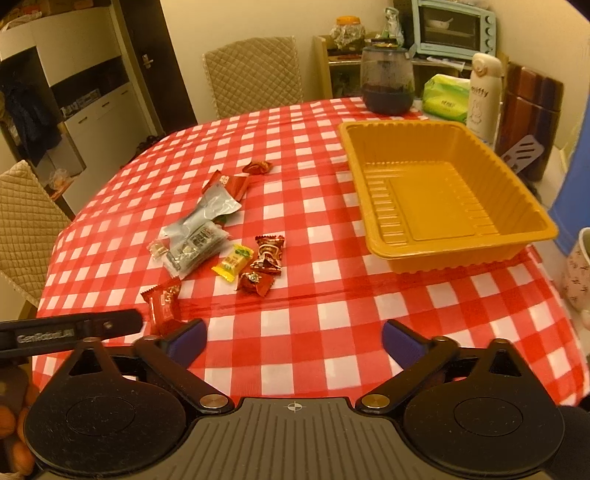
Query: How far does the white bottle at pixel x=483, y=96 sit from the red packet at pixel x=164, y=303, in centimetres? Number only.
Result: 61
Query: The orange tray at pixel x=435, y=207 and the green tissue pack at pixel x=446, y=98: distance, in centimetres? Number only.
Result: 38
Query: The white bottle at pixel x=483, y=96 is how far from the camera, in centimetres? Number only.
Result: 36
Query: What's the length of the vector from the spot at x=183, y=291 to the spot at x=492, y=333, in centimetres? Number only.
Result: 33
